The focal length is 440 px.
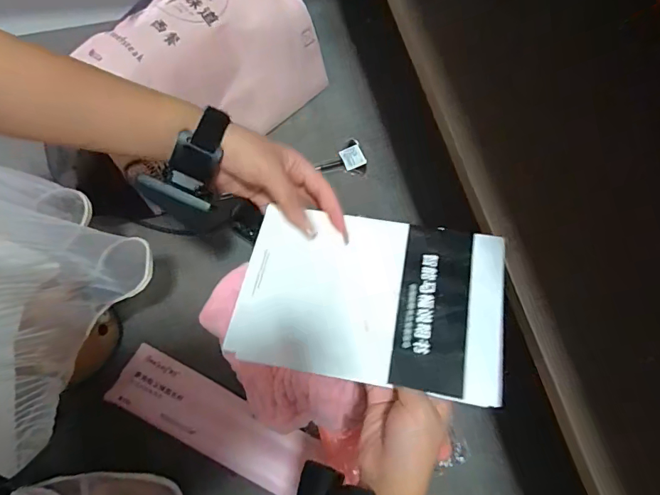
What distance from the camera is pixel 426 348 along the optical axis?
0.332 meters

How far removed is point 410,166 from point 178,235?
1.102ft

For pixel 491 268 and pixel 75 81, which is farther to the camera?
pixel 491 268

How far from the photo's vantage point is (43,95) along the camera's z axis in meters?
0.293

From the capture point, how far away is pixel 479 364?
0.326 m

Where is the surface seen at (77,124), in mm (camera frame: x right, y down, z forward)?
(-182, -88, 314)

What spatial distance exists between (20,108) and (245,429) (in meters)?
0.388

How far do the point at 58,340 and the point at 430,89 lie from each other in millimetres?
538

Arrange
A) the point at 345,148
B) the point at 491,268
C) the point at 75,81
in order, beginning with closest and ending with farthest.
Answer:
the point at 75,81 < the point at 491,268 < the point at 345,148

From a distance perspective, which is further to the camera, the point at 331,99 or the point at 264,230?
the point at 331,99

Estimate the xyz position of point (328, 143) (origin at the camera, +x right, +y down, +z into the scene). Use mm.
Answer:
(-2, -150, 625)

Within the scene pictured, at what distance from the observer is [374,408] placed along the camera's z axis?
0.359 metres

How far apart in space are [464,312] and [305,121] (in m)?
0.395

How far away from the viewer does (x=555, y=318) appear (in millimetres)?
556

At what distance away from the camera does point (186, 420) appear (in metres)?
0.505

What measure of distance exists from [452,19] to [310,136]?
0.241 m

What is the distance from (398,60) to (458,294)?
1.337 feet

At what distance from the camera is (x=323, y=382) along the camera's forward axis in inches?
17.65

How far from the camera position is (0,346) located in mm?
319

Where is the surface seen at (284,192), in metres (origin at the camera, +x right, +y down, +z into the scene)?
(-0.040, -0.049, 0.384)

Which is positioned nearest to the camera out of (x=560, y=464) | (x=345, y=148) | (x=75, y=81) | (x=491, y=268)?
(x=75, y=81)

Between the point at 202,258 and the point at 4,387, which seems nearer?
the point at 4,387

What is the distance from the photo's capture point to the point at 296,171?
38.0cm
